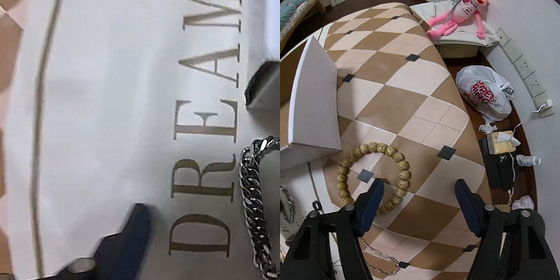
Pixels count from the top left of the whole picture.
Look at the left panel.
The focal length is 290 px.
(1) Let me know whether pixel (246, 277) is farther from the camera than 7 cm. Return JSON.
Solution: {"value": true}
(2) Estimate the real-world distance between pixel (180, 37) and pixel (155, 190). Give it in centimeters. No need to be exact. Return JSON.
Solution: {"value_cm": 7}
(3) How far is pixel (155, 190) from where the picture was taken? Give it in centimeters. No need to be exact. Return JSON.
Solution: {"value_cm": 13}
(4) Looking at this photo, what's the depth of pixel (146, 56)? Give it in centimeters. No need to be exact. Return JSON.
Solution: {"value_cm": 13}
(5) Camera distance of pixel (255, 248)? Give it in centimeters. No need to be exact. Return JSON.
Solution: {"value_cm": 12}
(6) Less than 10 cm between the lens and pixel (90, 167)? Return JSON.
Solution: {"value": false}
